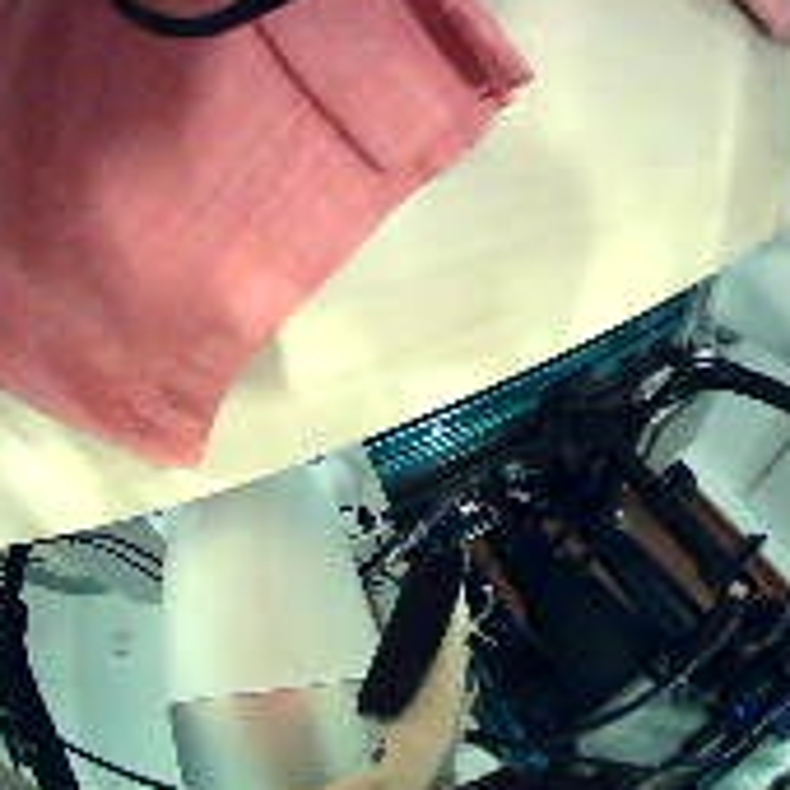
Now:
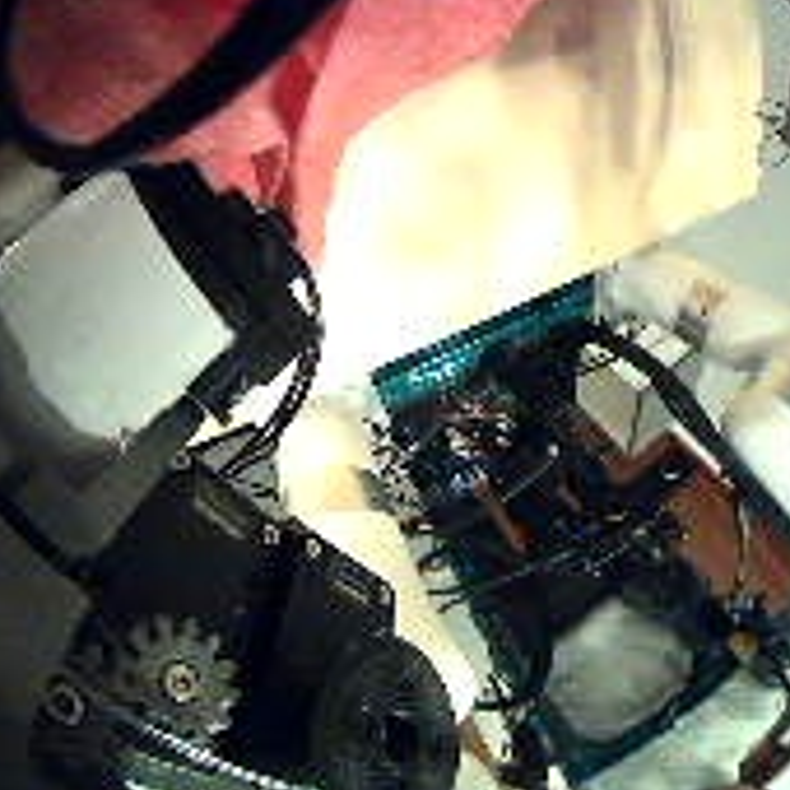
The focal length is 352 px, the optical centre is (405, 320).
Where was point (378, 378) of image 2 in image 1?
[377, 448]
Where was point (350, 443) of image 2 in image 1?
[311, 614]
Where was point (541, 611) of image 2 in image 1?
[555, 696]
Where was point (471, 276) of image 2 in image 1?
[598, 245]
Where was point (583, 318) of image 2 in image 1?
[668, 341]
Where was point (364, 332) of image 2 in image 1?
[352, 361]
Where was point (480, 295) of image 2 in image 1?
[602, 289]
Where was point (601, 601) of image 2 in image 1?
[627, 680]
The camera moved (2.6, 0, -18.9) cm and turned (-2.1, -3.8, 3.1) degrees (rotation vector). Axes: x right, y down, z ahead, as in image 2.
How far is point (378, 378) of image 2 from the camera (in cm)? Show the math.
In image 1: (377, 448)
Lens distortion: small
Without the rotation = (377, 448) rotated by (2.1, 3.8, -3.1) degrees = (407, 434)
Parallax in y = 434 - 378 = 56 px
Pixels from centre = 434 - 320 = 114 px
Depth = (focal length · move down - pixels from centre · move ahead) / parallax = (352 · 0 - 114 · (-18.9)) / 56 = (0 - (-2154.6)) / 56 = 2154.6 / 56 = 38.5 cm
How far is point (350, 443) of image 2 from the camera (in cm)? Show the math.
In image 1: (311, 614)
Lens distortion: too large to triangulate
Estimated depth ≈ 30.0 cm
